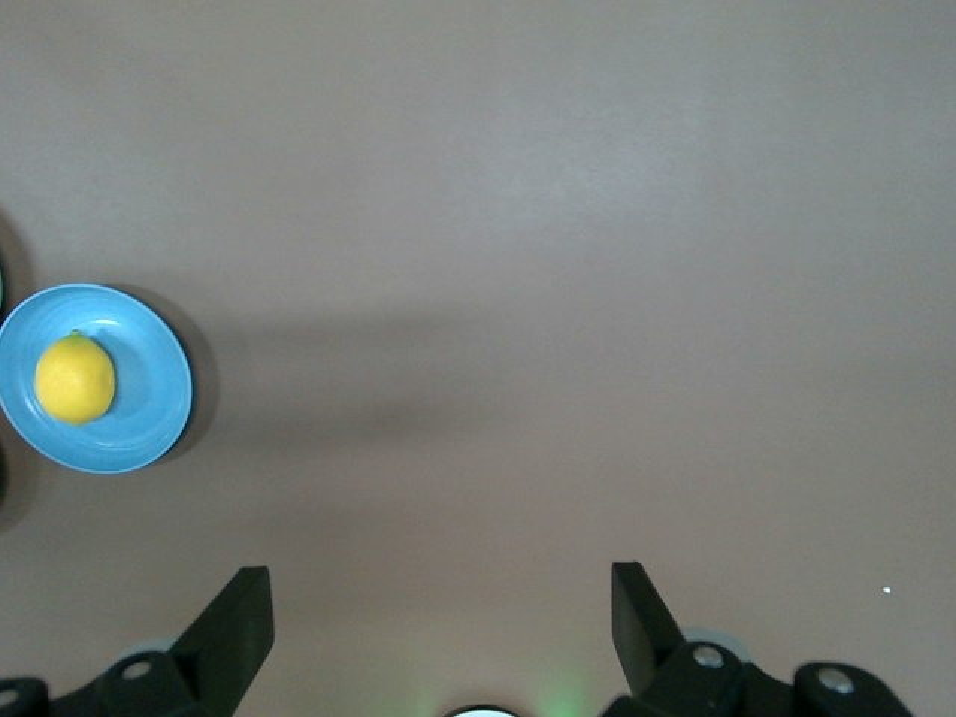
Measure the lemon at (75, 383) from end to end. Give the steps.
True span ~ 8.0 cm
Edges: (54, 344), (95, 418)
Apparent span = sqrt((95 - 54)**2 + (418 - 344)**2) = 85 px
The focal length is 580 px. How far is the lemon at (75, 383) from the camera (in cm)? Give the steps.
Distance = focal length * true span / apparent span = 580 * 8.0 / 85 = 54.6 cm
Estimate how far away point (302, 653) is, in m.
0.681
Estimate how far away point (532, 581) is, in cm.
65.7
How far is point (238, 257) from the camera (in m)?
0.578
